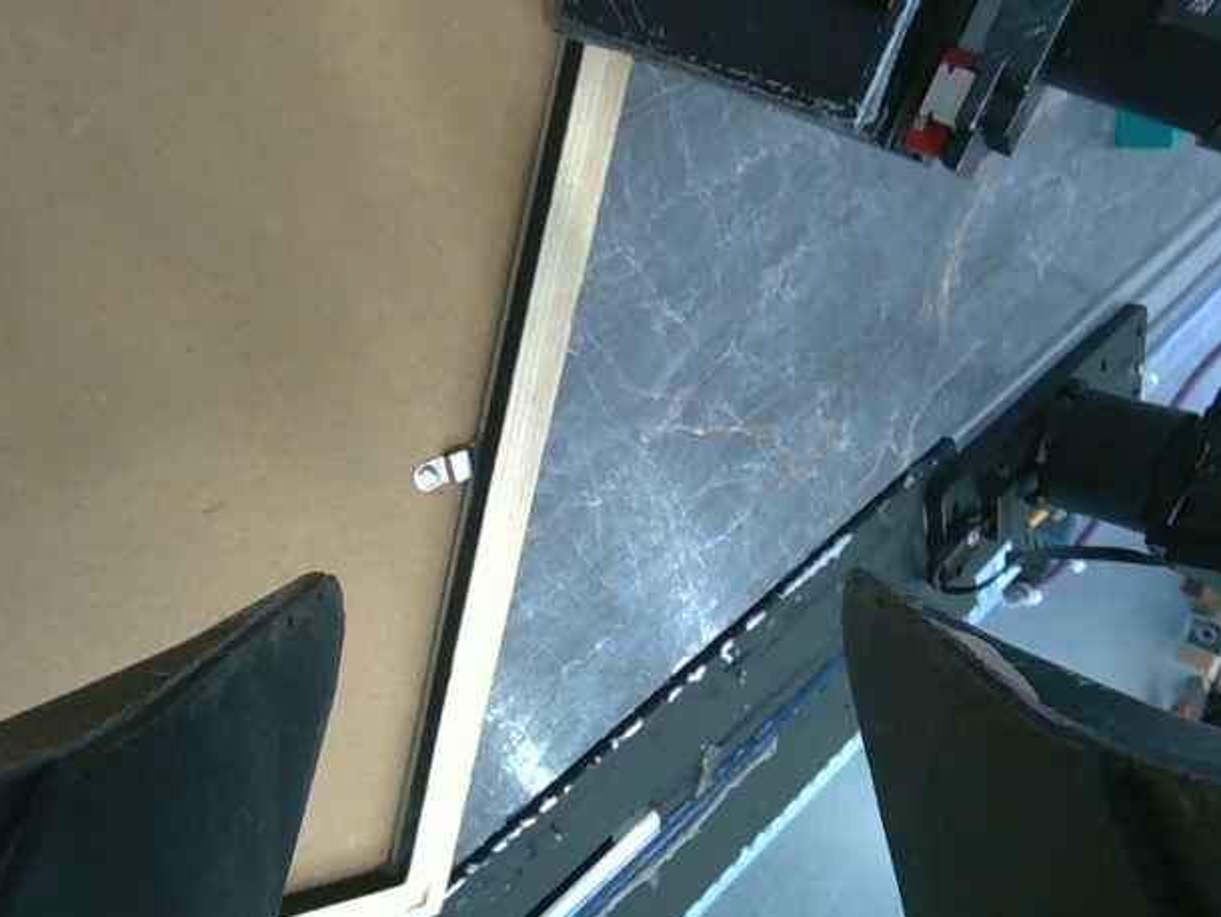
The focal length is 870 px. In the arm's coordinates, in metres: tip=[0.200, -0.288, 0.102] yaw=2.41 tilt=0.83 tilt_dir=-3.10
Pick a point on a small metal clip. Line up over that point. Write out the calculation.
Small metal clip: at (441, 471)
Spot straight below the gripper: (379, 470)
Gap right in the image ≈ 0.015 m
Gap up in the image ≈ -0.004 m
Image right, in the arm's axes = (cos(yaw), sin(yaw)) = (cos(2.41), sin(2.41)) = (-0.744, 0.668)
Image up, in the arm's axes = (-sin(yaw), cos(yaw)) = (-0.668, -0.744)
Move = gap right × image right + gap up × image up = 0.015 × (-0.744, 0.668) + (-0.004) × (-0.668, -0.744) = (-0.008, 0.013) m
Goal = tip + move = (0.200, -0.288) + (-0.008, 0.013) = (0.192, -0.275) m
Length of the move = √((-0.008)² + 0.013²) = 0.015 m
Lined up before moving (within 0.02 m)? 0.015 < 0.02, so yes
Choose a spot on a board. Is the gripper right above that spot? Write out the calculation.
Board: at (135, 229)
Spot straight below the gripper: (379, 470)
Gap right in the image ≈ -0.046 m
Gap up in the image ≈ 0.058 m
Image right, in the arm's axes = (cos(yaw), sin(yaw)) = (cos(2.41), sin(2.41)) = (-0.744, 0.668)
Image up, in the arm's axes = (-sin(yaw), cos(yaw)) = (-0.668, -0.744)
Move = gap right × image right + gap up × image up = -0.046 × (-0.744, 0.668) + 0.058 × (-0.668, -0.744) = (-0.005, -0.074) m
Goal = tip + move = (0.200, -0.288) + (-0.005, -0.074) = (0.195, -0.362) m
Length of the move = √((-0.005)² + (-0.074)²) = 0.074 m
Lined up (within 0.02 m)? 0.074 ≥ 0.02, so no
